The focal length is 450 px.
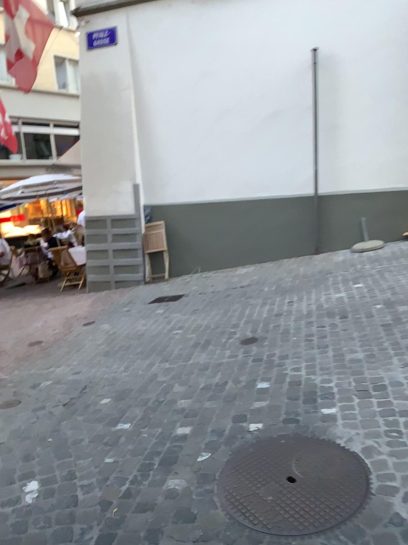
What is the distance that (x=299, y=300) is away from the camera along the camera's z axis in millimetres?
4816

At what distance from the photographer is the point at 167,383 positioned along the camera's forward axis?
3.44 m

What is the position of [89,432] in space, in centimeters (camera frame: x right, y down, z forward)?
(-71, 104, 284)

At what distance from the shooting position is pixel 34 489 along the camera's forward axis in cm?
229

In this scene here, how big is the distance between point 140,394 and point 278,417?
3.68 ft

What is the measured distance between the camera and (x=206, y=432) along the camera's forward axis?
104 inches

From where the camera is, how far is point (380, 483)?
6.56 ft

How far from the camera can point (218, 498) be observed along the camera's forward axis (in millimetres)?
2061

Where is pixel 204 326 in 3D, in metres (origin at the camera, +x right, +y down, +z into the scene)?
(0.01, 0.61, 4.67)

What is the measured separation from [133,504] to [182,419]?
76cm

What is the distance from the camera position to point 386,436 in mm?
2299

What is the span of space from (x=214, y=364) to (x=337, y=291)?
184 centimetres

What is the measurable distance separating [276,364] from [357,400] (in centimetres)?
82

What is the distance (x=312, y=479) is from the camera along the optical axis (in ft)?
6.87

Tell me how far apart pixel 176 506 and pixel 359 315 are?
2562 mm

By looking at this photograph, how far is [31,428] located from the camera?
3.01m

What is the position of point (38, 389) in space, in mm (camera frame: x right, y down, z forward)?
(-1362, 1015, 3750)
